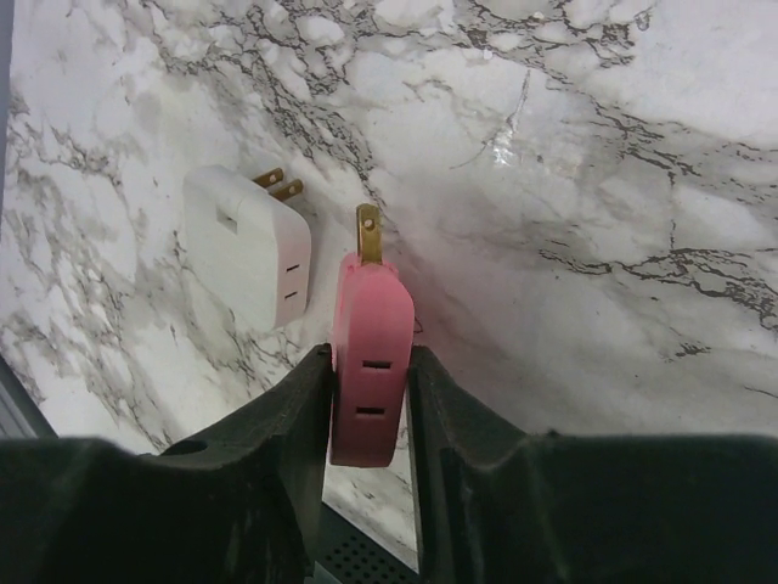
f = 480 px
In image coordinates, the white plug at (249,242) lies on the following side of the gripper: left.
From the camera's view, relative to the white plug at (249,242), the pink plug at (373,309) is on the right.
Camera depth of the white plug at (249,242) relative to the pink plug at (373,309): farther.
